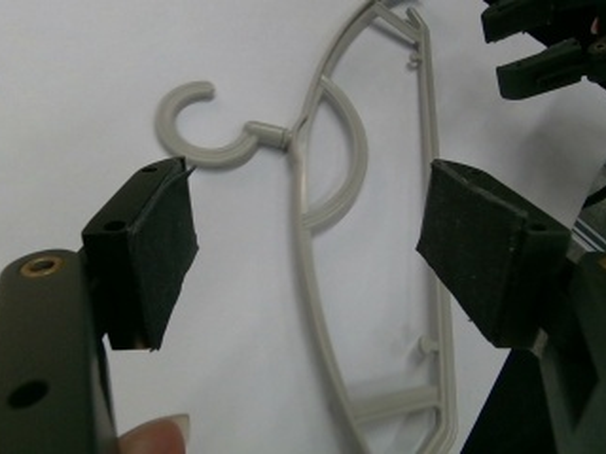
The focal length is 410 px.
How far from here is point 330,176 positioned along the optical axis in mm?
267

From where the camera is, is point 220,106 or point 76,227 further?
point 220,106

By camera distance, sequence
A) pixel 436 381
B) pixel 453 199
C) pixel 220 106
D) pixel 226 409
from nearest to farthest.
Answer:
pixel 453 199, pixel 226 409, pixel 436 381, pixel 220 106

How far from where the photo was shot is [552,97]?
37.5 centimetres

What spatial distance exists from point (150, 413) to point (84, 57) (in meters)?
0.216

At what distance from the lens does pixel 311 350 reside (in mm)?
215

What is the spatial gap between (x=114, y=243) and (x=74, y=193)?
0.164m

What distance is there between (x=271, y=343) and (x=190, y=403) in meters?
0.048

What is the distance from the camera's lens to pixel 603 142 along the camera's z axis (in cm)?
36.6

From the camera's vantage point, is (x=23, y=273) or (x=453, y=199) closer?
(x=23, y=273)

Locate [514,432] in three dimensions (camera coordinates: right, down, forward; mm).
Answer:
(117, 114, 231)

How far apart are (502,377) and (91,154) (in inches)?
10.57

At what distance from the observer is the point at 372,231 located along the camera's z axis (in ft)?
0.843

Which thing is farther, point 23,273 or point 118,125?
point 118,125

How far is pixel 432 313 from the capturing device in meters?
0.245

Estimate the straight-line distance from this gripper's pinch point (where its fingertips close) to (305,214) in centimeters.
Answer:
13.7

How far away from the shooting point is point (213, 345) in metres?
0.202

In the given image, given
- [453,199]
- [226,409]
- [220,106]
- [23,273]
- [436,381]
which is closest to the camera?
[23,273]

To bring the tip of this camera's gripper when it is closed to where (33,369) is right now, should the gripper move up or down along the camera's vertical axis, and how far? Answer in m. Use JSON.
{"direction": "down", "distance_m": 0.024}

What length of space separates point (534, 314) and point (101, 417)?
0.080 m

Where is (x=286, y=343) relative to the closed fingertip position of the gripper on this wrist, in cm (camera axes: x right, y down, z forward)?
(-0.9, 6.5, 10.5)

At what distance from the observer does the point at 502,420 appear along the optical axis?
0.231m

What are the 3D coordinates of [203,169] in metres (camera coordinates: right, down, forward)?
(-0.059, -0.034, 0.243)

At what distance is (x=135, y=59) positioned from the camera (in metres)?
0.264

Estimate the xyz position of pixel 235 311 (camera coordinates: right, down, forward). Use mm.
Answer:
(-35, 44, 212)

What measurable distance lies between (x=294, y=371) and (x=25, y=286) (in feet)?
0.519

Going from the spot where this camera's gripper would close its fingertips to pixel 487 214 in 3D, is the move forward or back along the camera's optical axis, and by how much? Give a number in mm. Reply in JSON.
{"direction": "back", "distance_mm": 18}
